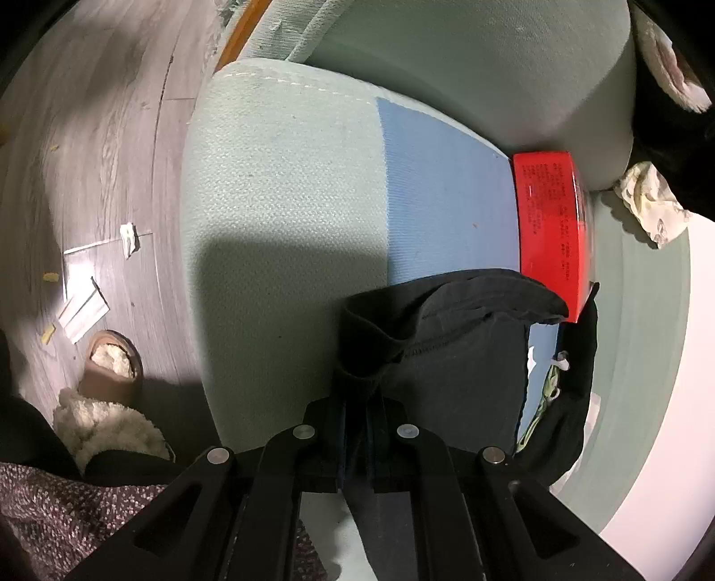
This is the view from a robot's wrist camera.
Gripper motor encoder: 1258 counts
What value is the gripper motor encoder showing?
The gripper motor encoder reads 1258 counts.
Find how much deeper the spot at <447, 188> is than the surface at <323, 164> in this image.
Relative to the camera, the spot at <447, 188> is deeper than the surface at <323, 164> by 5.8 centimeters.
Depth to the red box at <552, 233>, please.
The red box at <552, 233> has a depth from the camera of 22.9 centimeters.
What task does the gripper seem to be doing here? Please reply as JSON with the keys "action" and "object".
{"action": "picking up or handling", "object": "dark cloth"}
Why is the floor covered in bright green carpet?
It isn't; it's greyish wood-look flooring.
Between the black garment at <452, 349> and the pale green sofa seat at <286, 215>, which is further from where the shot was taken?
Looking at the pale green sofa seat at <286, 215> and the black garment at <452, 349>, the one further back is the black garment.
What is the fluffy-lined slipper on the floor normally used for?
It is worn on the foot to keep it warm and comfortable indoors.
